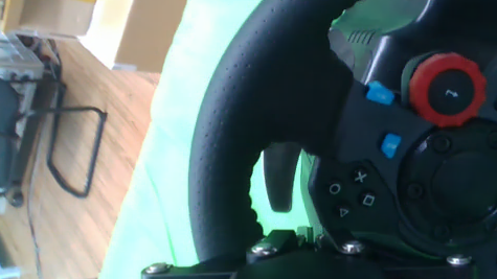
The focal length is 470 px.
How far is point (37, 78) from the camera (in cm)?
285.6
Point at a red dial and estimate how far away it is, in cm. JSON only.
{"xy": [449, 83], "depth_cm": 22.3}
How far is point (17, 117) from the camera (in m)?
2.260
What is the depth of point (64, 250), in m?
2.883
